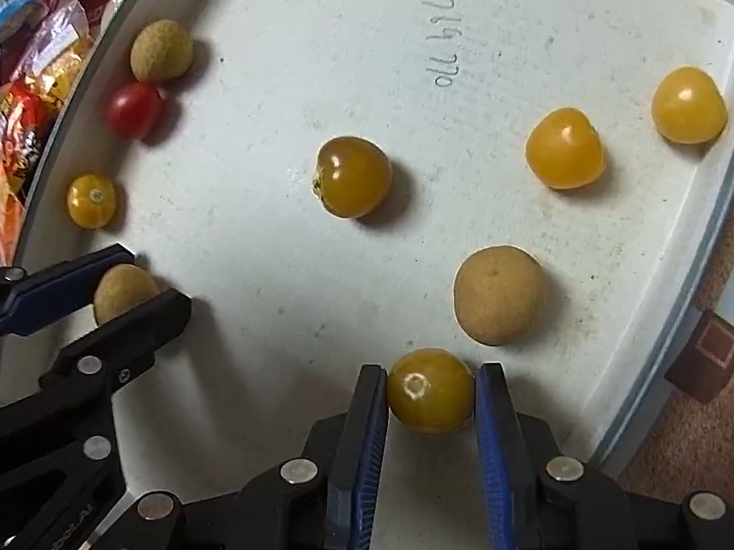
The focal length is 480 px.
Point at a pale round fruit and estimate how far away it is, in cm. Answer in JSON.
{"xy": [502, 281], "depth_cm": 11.5}
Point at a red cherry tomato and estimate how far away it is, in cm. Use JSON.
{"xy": [136, 107], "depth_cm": 14.8}
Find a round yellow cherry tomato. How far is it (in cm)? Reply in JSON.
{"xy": [92, 195], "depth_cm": 15.1}
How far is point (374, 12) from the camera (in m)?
0.150
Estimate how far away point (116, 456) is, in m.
0.089
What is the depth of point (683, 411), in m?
0.128
